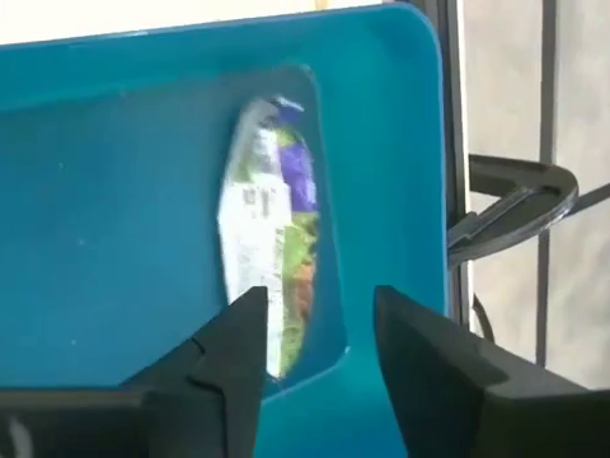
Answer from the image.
Query: Is the spot at pixel (416,45) or is the spot at pixel (486,351) the farther one from the camera?
Result: The spot at pixel (416,45).
Query: Distance between the spot at pixel (282,364) and the spot at pixel (416,45) please
Result: Around 139 millimeters.
Query: Can you tell if the spot at pixel (381,115) is more than 400 millimeters away from the camera?
Result: No.
Query: If you stretched a string from the spot at pixel (268,143) straight to the spot at pixel (589,265), how long would it be?
Result: Around 2241 millimeters.
Query: Calculate the distance from the spot at pixel (390,223) to the spot at pixel (381,115).
Result: Around 48 millimeters.
Query: For this image, determine the depth of the spot at pixel (589,265).
Result: Around 1966 millimeters.
Query: How far back from the lens is the spot at pixel (268,143)?
Result: Around 168 millimeters.
